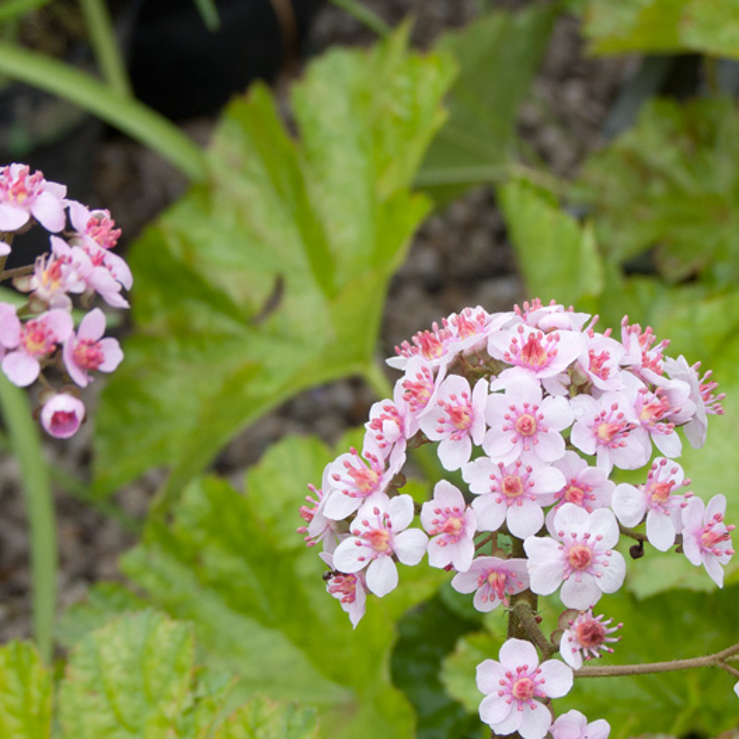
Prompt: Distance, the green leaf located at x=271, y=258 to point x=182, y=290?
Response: 2.3 centimeters.

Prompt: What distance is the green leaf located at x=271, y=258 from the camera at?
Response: 47.7 centimeters.

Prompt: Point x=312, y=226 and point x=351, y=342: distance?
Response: 4.8 centimeters.

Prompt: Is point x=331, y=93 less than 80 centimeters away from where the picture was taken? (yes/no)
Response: Yes.

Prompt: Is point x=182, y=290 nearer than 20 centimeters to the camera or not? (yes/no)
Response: No.

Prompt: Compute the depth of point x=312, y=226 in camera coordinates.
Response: 47.0 centimeters.

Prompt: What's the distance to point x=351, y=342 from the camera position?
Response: 43.4 centimeters.

